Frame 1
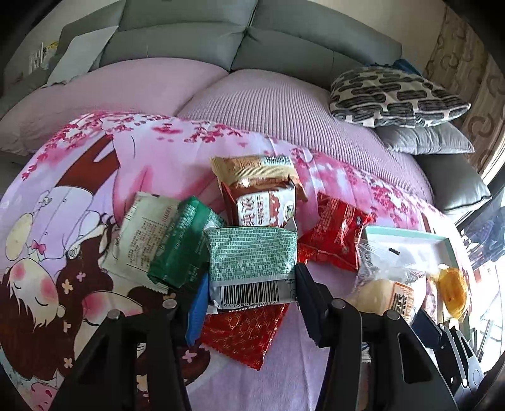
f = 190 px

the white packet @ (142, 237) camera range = 0.142 m
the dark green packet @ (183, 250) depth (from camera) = 0.130 m
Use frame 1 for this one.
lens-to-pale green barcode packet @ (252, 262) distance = 0.109 m
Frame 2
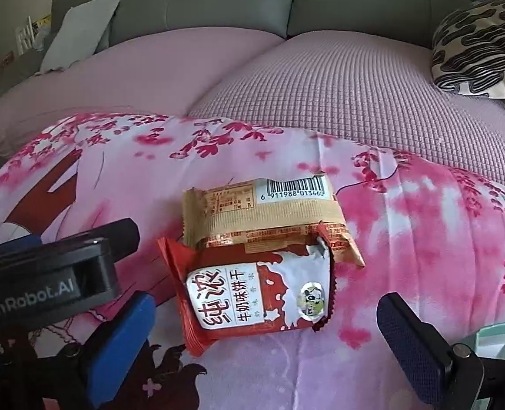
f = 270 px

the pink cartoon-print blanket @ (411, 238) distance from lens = 0.150 m
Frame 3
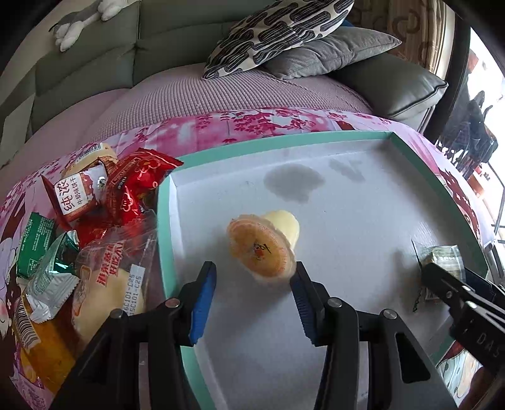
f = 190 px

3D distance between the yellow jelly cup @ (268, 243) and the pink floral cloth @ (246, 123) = 0.194 m
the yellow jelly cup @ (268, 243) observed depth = 0.100 m
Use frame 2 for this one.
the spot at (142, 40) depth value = 0.694 m
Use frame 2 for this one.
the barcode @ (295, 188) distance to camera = 0.136 m
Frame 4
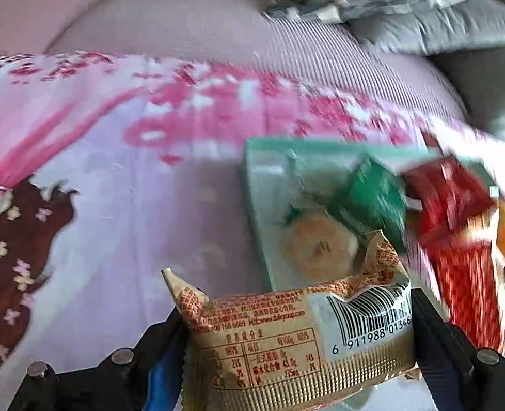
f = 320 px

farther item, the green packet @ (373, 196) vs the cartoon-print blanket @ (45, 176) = the cartoon-print blanket
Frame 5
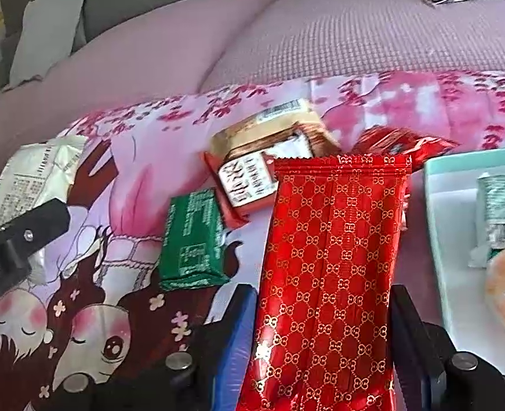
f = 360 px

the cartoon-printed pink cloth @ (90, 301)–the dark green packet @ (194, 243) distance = 0.115 m
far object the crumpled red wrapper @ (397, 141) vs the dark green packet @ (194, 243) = the dark green packet
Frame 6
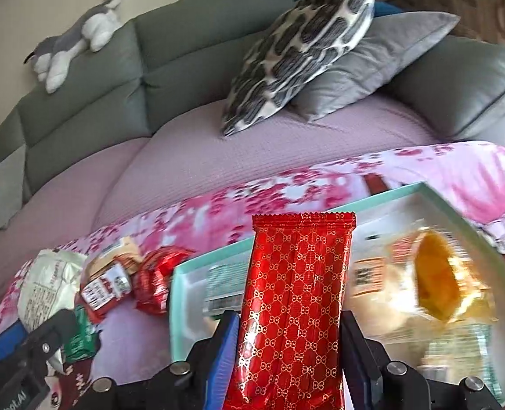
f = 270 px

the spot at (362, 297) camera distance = 0.163 m
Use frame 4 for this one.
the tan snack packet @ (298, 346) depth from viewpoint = 0.076 m
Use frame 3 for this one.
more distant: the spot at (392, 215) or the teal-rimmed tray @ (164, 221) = the spot at (392, 215)
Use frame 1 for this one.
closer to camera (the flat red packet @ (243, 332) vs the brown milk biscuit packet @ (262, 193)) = the flat red packet
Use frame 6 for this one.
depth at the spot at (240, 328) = 0.107 m
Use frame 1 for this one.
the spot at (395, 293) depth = 0.099 m
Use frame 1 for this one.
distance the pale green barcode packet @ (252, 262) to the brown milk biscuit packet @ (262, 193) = 0.076 m
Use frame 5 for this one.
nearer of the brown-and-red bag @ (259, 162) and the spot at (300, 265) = the spot at (300, 265)
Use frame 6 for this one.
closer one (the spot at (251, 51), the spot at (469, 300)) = the spot at (469, 300)
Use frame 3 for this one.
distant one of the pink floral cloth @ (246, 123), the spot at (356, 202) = the pink floral cloth @ (246, 123)
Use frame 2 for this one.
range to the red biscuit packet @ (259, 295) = 0.112 m
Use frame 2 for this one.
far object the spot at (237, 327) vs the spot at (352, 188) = the spot at (352, 188)
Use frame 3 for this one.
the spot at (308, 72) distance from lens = 0.353 m
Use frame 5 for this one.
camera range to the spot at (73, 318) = 0.259 m
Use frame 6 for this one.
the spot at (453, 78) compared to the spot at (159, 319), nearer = the spot at (159, 319)
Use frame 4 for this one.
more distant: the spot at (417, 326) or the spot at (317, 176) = the spot at (317, 176)
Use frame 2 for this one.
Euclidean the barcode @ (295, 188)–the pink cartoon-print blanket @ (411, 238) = 0.087 m
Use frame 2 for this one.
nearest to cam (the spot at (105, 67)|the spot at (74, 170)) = the spot at (74, 170)
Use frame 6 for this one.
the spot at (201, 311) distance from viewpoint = 0.249 m
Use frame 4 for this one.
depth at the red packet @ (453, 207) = 0.184 m
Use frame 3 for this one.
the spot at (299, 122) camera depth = 0.244 m
